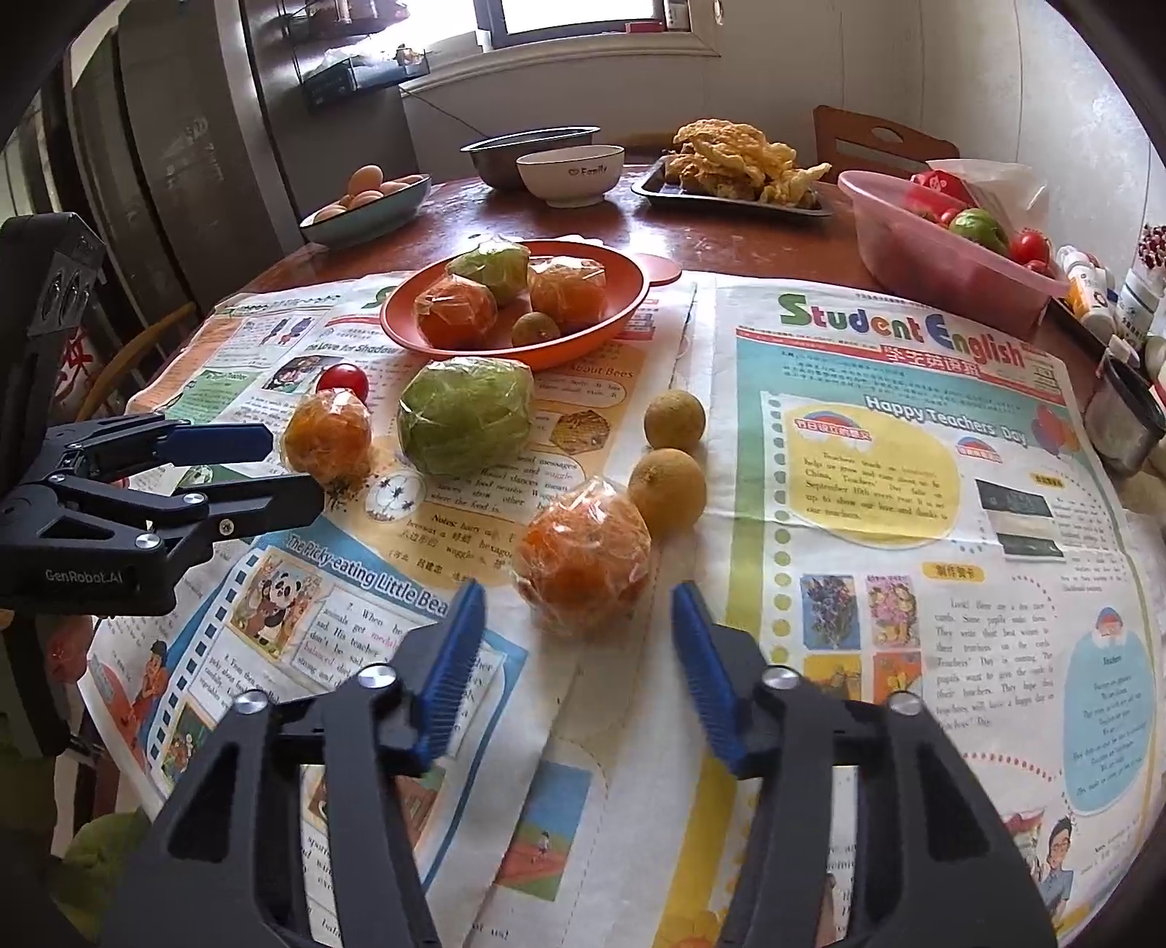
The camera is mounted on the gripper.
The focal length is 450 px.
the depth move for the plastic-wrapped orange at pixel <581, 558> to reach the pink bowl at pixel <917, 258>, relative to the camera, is farther
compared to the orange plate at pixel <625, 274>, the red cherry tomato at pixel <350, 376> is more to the left in this shot.
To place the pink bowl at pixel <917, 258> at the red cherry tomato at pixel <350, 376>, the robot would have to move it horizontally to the left in the image.
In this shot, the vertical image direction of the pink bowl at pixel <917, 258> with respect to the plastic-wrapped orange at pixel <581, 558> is up.
